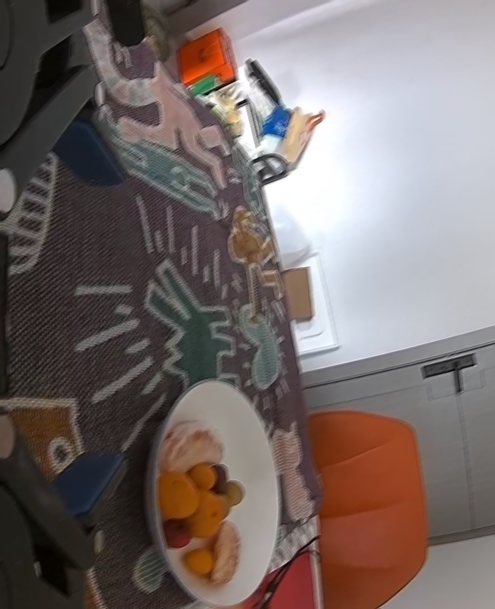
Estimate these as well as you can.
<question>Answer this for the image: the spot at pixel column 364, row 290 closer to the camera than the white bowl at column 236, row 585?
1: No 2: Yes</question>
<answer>1</answer>
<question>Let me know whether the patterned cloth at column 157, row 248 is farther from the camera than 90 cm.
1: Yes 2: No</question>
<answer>2</answer>
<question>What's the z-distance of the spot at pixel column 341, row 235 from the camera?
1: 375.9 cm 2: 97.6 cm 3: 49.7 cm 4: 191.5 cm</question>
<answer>4</answer>
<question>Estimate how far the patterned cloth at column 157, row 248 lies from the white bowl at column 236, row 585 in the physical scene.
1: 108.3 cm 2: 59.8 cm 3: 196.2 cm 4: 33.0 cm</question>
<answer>4</answer>
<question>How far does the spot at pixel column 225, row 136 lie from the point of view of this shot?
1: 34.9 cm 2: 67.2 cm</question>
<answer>2</answer>
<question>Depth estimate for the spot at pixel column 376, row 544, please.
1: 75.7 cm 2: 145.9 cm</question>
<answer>1</answer>
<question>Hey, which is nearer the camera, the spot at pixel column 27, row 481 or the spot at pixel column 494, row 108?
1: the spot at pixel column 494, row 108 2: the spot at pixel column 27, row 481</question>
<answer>2</answer>
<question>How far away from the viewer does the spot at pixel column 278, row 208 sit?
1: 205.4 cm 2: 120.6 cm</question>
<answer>1</answer>
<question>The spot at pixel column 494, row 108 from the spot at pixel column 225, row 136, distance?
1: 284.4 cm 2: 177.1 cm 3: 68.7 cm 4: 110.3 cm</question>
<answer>2</answer>
